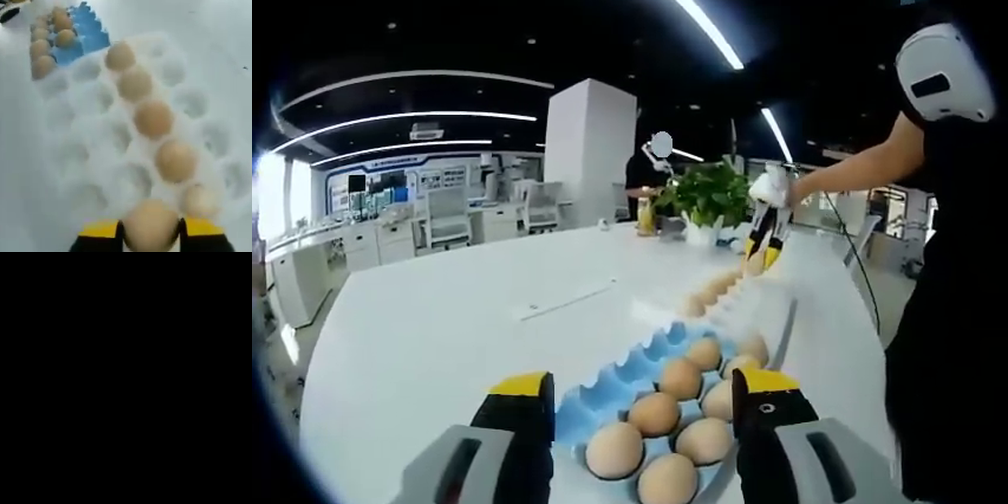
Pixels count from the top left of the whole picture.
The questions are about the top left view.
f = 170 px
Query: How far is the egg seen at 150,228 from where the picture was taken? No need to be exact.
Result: about 9 cm
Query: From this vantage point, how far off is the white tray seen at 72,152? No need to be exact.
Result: about 20 cm
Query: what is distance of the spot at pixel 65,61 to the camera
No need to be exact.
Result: about 25 cm
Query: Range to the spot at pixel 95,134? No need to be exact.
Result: about 20 cm
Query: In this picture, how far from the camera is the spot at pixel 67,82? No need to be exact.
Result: about 23 cm
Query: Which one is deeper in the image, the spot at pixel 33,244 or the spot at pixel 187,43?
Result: the spot at pixel 187,43
